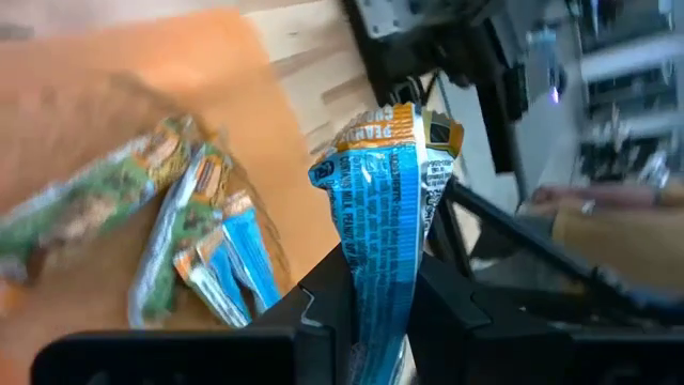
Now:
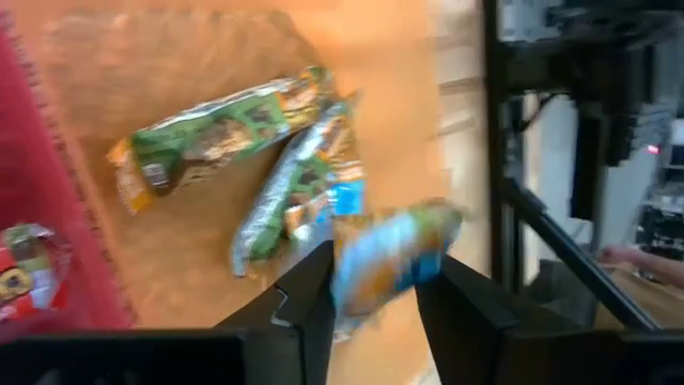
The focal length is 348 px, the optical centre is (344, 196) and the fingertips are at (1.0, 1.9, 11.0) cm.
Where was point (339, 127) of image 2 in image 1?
[210, 167]
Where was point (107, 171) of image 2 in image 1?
out of view
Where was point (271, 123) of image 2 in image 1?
[135, 184]
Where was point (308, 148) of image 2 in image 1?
[185, 194]
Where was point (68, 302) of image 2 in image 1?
out of view
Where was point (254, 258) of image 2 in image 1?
[156, 312]
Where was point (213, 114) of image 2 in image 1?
[65, 194]
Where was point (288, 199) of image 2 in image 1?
[174, 247]
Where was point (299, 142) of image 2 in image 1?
[176, 190]
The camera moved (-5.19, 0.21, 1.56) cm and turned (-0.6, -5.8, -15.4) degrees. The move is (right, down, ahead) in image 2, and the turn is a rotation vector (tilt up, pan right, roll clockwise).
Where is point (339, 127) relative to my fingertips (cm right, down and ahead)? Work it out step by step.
Same point in image 1: (210, 167)
Lens distortion: small
With the camera's turn undone = (210, 167) rotated by (0.6, 5.8, 15.4) degrees = (261, 135)
Parallax in x = 261 − 339 = -78 px
Pixels from centre = 261 − 344 = -83 px
Depth = (focal length × move right − pixels from centre × move ahead) / parallax = (348 × (-5.19) − (-83) × 1.56) / (-78) = (-1806.12 − (-129.48)) / (-78) = -1676.64 / (-78) = 21.5 cm
Right of the camera = (x − centre x) × depth / focal length = (339 − 344) × 21.5 / 348 = -0.3 cm
Down from the camera = (y − centre y) × depth / focal length = (127 − 196) × 21.5 / 348 = -4.3 cm
Offset = (right, down, depth) − fingertips = (-0.3, -4.3, 21.5) − (1.0, 1.9, 11.0) = (-1.3, -6.2, 10.5) cm
Between the fingers? no
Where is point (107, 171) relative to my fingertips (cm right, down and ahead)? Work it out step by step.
Same point in image 1: out of view, so can't triangulate
Estimated depth ≈ 15.8 cm
Right of the camera = (x − centre x) × depth / focal length = (107 − 344) × 15.8 / 348 = -10.8 cm
Down from the camera = (y − centre y) × depth / focal length = (171 − 196) × 15.8 / 348 = -1.1 cm
Offset = (right, down, depth) − fingertips = (-10.8, -1.1, 15.8) − (1.0, 1.9, 11.0) = (-11.8, -3.0, 4.8) cm
Between the fingers? no
